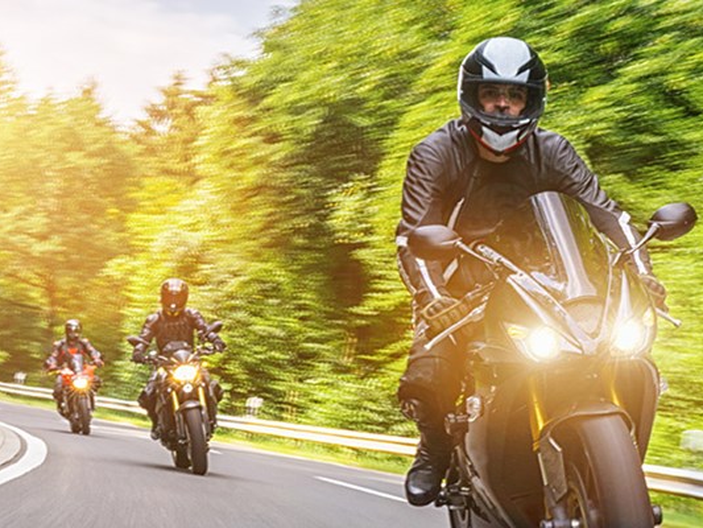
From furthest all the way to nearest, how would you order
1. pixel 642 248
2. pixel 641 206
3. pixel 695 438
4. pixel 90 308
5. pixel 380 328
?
pixel 90 308, pixel 380 328, pixel 641 206, pixel 695 438, pixel 642 248

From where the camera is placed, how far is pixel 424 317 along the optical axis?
157 inches

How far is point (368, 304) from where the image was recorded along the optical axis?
711 inches

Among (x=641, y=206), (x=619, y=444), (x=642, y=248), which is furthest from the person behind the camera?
(x=641, y=206)

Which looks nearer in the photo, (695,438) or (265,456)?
(695,438)

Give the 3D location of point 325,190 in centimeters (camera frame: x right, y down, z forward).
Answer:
(-50, -138, 2128)

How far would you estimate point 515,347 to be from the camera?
11.9 feet

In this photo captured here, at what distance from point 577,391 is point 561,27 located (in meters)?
12.1

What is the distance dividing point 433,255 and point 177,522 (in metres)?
3.26

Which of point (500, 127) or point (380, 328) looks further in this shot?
point (380, 328)

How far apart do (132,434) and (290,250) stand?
214 inches

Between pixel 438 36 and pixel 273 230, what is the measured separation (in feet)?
18.4

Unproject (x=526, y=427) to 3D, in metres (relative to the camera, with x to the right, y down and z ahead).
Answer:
(0.58, 0.54, 3.76)

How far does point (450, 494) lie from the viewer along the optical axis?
14.6ft

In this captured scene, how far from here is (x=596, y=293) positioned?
11.8ft

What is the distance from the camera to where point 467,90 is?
4.25 m

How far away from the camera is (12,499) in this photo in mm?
6932

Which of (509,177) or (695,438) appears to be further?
(695,438)

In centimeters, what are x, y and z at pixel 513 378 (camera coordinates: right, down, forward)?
(53, 37, 368)

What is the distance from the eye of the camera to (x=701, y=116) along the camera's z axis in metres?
13.1

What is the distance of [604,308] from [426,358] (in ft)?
3.34

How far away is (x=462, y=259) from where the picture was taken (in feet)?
14.5

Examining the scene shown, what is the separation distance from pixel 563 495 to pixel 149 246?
2477 centimetres
